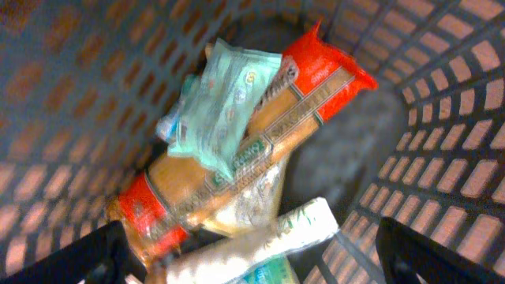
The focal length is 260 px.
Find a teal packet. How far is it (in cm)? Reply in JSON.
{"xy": [241, 70], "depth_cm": 22.8}
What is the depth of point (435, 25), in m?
0.199
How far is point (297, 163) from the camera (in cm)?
30.8
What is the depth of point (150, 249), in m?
0.268
